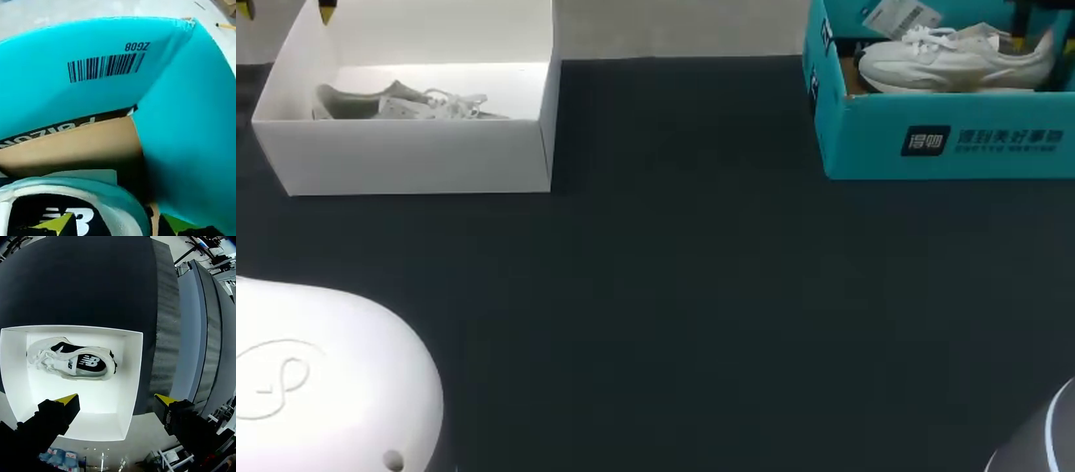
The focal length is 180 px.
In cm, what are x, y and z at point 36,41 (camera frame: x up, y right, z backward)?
(3.3, -3.3, -6.2)

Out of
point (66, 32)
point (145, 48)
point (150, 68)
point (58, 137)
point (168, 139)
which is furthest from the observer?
point (58, 137)

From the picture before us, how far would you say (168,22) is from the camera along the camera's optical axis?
0.239 ft

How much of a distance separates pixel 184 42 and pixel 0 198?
14.3cm

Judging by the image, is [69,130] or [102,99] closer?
[102,99]

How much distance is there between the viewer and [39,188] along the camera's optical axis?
0.093m

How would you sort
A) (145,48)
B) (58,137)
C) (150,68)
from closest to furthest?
(145,48) < (150,68) < (58,137)

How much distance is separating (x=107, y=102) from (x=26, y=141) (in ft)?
0.363

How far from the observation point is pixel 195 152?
10.2 cm

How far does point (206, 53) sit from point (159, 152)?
4.01 inches

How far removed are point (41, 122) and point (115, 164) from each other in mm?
95

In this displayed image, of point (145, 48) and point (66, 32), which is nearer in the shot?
point (66, 32)

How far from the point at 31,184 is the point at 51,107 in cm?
5.7

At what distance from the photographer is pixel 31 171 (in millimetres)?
174

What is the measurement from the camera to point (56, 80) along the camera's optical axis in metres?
0.094

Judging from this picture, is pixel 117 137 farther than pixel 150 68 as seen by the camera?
Yes

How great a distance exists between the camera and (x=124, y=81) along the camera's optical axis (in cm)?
11.8

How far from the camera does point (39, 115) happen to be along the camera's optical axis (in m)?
0.128

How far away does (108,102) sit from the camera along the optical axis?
14.8cm

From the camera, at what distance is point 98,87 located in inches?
4.59

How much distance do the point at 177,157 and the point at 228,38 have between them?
2.108 m

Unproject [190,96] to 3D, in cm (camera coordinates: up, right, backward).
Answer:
(1.4, 4.2, -9.7)

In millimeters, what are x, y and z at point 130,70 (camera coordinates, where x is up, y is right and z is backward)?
(30, 8, -107)
